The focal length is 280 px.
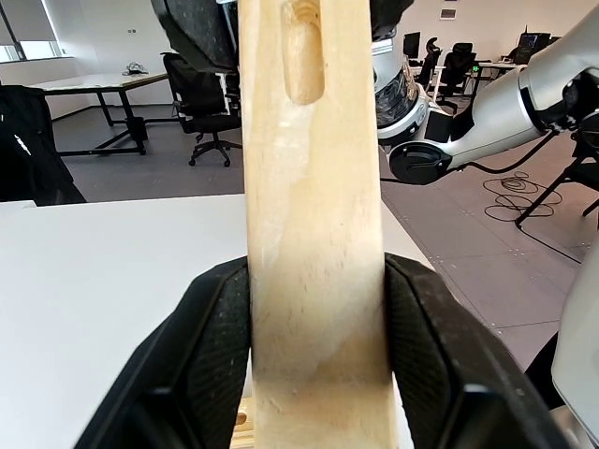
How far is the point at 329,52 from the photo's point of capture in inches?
3.24

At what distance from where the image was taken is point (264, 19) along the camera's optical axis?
0.275 feet

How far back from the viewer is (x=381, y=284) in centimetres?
7.7

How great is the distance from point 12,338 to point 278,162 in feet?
1.438

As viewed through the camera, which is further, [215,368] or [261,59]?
[261,59]

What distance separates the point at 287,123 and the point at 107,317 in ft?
1.268

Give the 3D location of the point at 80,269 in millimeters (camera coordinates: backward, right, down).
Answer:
(-424, -340, 40)

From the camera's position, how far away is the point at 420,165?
33.6 cm

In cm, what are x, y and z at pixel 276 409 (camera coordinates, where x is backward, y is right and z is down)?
(-7.9, -0.9, 4.6)

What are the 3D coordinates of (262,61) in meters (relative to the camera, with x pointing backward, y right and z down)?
(-0.082, -0.013, -0.052)

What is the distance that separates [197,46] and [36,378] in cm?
37.4

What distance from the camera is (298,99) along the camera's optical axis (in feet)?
0.269

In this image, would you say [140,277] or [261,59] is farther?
[140,277]

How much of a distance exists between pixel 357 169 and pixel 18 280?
545 mm

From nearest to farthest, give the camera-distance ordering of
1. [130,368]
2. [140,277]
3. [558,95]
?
[130,368] < [558,95] < [140,277]

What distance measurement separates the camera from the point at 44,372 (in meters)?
0.293

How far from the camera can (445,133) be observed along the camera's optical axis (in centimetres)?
32.0

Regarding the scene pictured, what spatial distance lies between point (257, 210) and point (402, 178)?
1.032 ft

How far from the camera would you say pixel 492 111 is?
0.968ft

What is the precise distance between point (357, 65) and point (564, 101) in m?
0.293

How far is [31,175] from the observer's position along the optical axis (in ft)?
3.044

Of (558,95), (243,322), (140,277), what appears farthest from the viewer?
(140,277)

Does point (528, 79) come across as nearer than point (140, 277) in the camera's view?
Yes
